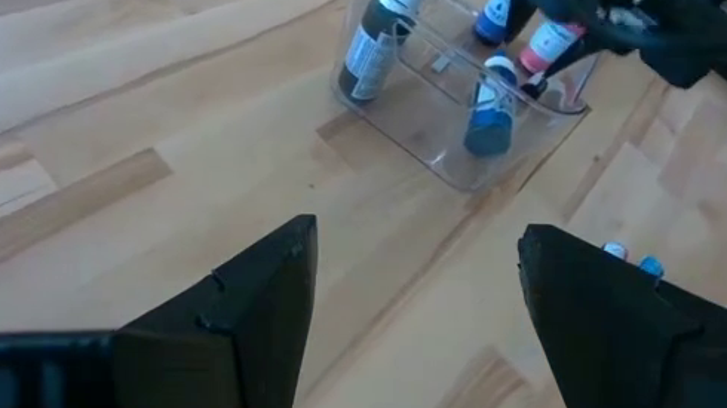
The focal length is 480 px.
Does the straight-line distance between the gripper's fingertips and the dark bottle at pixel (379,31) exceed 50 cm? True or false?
false
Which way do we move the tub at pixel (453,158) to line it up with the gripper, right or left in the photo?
left
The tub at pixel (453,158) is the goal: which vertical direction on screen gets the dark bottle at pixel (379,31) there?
down
